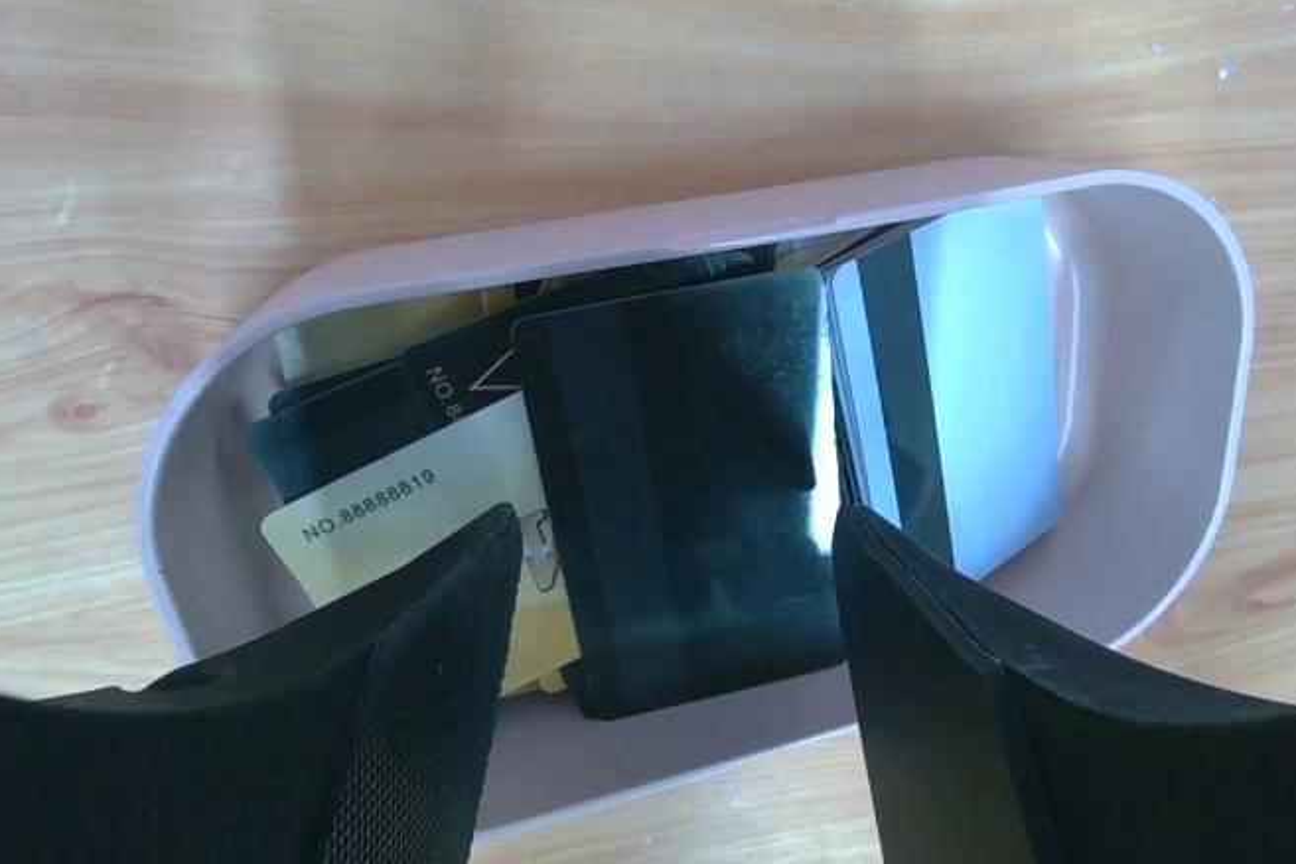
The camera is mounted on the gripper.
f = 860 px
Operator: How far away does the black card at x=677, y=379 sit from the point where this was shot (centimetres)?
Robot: The depth of the black card at x=677, y=379 is 14.4 centimeters.
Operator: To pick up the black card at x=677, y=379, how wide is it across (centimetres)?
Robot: Edge to edge, the black card at x=677, y=379 spans 5.2 centimeters.
